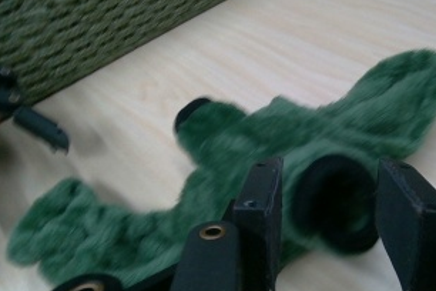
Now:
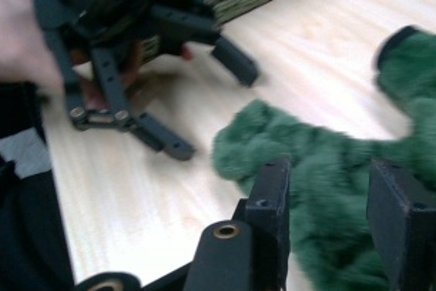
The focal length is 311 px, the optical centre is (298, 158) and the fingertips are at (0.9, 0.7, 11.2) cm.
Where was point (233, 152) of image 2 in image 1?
[20, 243]
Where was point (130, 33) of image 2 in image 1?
out of view
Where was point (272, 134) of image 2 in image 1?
[65, 218]
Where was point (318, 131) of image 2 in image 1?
[103, 211]
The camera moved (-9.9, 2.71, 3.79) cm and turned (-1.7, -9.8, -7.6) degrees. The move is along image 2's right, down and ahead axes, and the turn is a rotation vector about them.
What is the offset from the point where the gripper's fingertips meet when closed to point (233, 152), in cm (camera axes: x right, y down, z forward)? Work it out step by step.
In image 1: (20, 243)
Lens distortion: small
Corrected for the turn = (20, 243) rotated by (1.7, 9.8, 7.6) degrees = (98, 194)
Parallax in x = 98 - 233 = -135 px
Pixels from centre = 98 - 298 = -200 px
Depth = (focal length * move right - pixels from centre * move ahead) / parallax = (311 * (-9.9) - (-200) * 3.79) / (-135) = (-3078.9 - (-758)) / (-135) = -2320.9 / (-135) = 17.2 cm
Right of the camera = (x - centre x) * depth / focal length = (233 - 298) * 17.2 / 311 = -3.6 cm
Down from the camera = (y - centre y) * depth / focal length = (152 - 158) * 17.2 / 311 = -0.3 cm
Offset = (right, down, depth) - fingertips = (-3.6, -0.3, 17.2) - (0.9, 0.7, 11.2) = (-4.5, -1.0, 6.0) cm
Between the fingers? no
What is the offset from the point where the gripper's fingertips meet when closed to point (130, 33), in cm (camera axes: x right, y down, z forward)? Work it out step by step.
In image 1: out of view, so can't triangulate
Depth ~ 21.2 cm
Right of the camera ~ -11.6 cm
Down from the camera ~ -8.6 cm
Offset = (right, down, depth) - fingertips = (-11.6, -8.6, 21.2) - (0.9, 0.7, 11.2) = (-12.5, -9.3, 10.0) cm
Between the fingers? no
